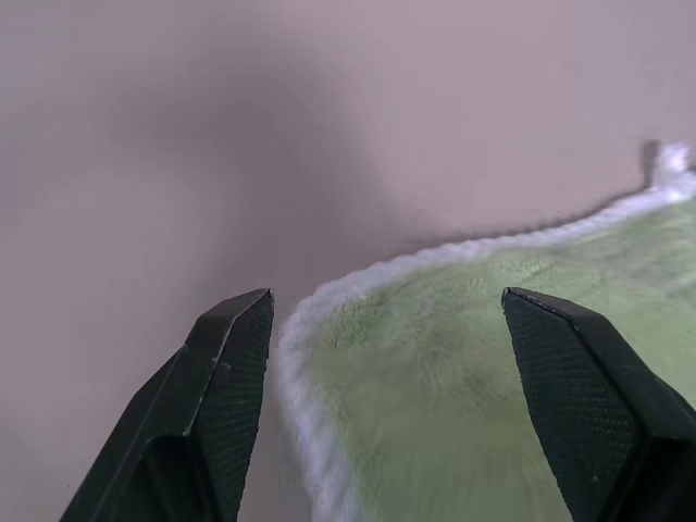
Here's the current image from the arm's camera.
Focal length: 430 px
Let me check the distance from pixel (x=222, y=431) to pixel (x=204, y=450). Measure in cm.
approx. 0.6 cm
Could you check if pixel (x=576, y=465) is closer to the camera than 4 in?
yep
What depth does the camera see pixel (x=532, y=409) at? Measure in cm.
approx. 9.1 cm
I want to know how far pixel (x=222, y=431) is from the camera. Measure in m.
approx. 0.068 m
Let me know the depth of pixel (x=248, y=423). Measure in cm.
approx. 8.1 cm
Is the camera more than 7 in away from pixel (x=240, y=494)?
nope
